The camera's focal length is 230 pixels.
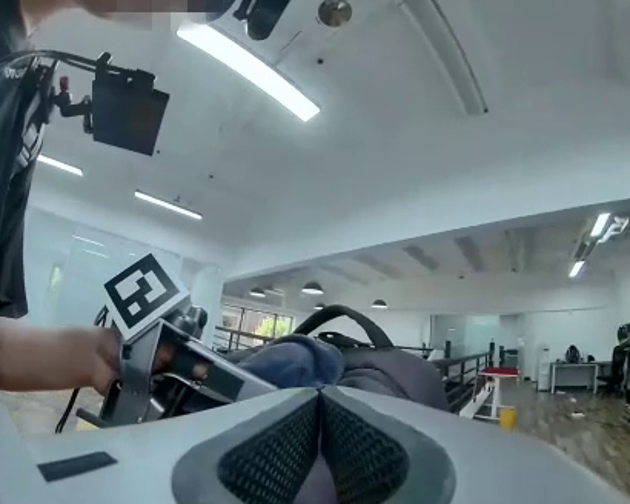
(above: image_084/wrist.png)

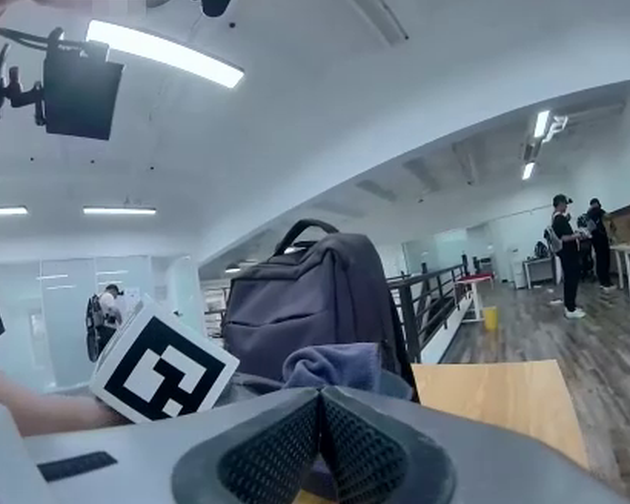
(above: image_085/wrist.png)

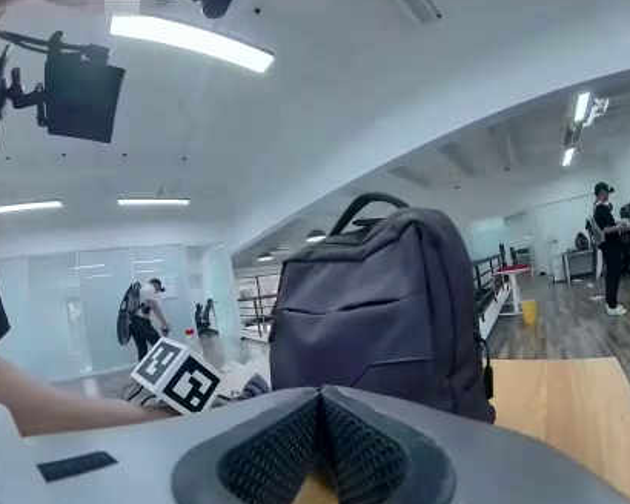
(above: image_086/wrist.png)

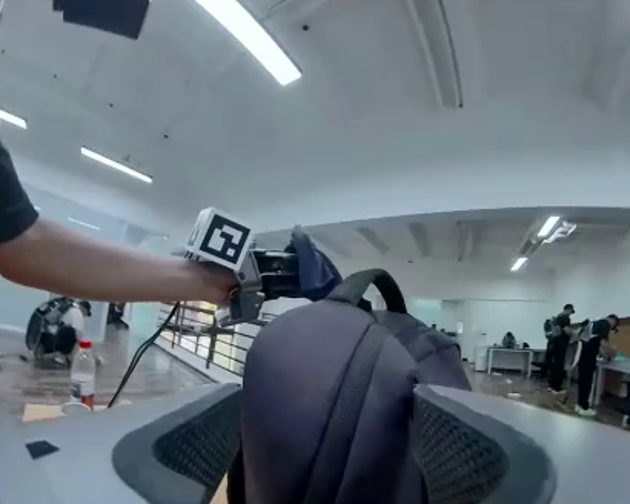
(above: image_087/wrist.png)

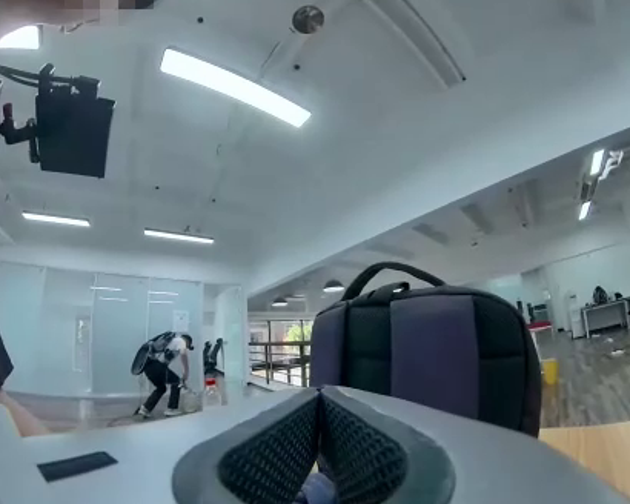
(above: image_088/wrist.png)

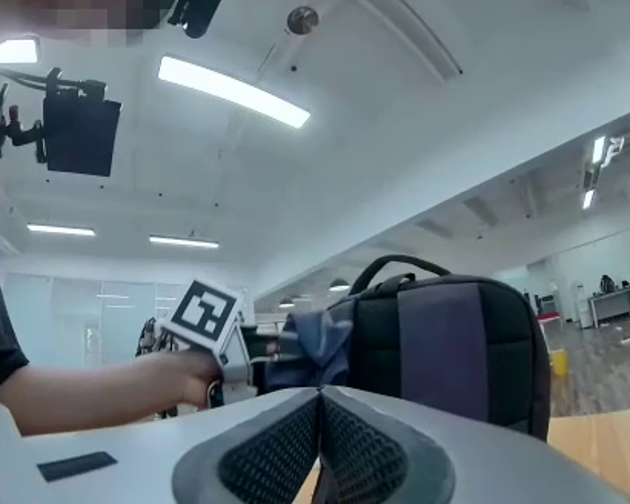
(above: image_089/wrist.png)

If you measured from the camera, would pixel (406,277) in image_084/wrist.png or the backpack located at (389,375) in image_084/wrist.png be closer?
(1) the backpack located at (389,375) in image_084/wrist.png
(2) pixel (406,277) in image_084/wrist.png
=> (1) the backpack located at (389,375) in image_084/wrist.png
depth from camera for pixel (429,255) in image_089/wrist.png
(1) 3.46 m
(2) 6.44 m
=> (2) 6.44 m
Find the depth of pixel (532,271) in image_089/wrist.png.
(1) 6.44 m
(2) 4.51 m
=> (2) 4.51 m
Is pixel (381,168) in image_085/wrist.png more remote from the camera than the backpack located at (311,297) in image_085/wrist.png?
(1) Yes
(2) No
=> (1) Yes
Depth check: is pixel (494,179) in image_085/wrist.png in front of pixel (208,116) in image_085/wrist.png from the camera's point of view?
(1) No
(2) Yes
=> (1) No
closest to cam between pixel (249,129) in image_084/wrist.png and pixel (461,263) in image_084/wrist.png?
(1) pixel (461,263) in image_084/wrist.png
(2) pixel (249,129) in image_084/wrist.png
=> (2) pixel (249,129) in image_084/wrist.png
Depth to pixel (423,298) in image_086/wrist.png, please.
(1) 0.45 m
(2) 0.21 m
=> (2) 0.21 m
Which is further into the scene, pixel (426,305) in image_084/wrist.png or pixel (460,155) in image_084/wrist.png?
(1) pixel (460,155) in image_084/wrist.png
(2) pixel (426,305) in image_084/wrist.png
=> (2) pixel (426,305) in image_084/wrist.png
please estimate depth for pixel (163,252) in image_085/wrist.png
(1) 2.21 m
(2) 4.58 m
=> (2) 4.58 m
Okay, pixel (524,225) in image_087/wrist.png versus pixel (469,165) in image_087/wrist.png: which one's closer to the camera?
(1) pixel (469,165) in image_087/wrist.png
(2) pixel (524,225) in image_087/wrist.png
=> (1) pixel (469,165) in image_087/wrist.png
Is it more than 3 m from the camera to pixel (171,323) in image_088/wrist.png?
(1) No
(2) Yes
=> (2) Yes
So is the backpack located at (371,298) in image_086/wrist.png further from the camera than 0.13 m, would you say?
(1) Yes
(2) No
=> (1) Yes
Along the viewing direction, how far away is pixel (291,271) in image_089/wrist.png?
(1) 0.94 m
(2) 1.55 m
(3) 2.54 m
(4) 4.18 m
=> (4) 4.18 m
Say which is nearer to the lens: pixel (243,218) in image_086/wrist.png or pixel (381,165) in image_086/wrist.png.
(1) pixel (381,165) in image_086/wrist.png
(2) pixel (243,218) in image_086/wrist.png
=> (1) pixel (381,165) in image_086/wrist.png
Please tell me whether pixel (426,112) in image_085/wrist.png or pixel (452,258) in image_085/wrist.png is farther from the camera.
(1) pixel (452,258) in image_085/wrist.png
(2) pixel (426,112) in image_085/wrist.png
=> (1) pixel (452,258) in image_085/wrist.png
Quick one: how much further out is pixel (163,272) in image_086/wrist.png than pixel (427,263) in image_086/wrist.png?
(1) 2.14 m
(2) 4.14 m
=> (2) 4.14 m
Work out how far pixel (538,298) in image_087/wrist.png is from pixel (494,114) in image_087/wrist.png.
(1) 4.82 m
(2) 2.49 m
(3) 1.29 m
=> (1) 4.82 m
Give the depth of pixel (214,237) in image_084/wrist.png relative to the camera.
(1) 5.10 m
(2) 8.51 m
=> (1) 5.10 m
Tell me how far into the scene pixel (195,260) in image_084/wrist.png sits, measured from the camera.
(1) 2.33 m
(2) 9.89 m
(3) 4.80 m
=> (3) 4.80 m
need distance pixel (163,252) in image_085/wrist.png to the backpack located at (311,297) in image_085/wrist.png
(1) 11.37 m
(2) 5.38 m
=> (2) 5.38 m
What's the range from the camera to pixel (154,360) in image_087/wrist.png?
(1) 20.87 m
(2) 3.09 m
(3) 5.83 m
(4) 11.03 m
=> (2) 3.09 m
